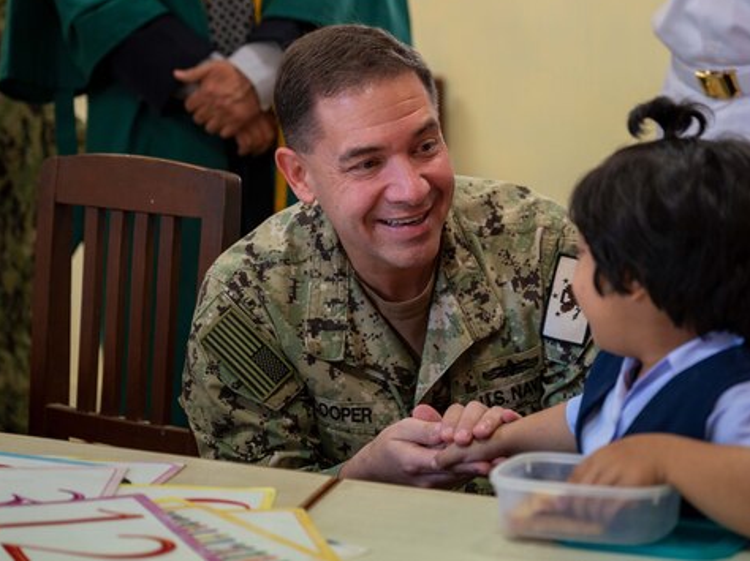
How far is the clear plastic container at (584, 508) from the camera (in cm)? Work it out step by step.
Edge pixels: (493, 490), (680, 504)
Physical size: about 16.1 cm
Apparent size = sqrt((680 - 493)^2 + (504 - 490)^2) = 188 px
Focal length: about 1550 px
Depth = focal length * physical size / apparent size = 1550 * 16.1 / 188 = 132.7 cm
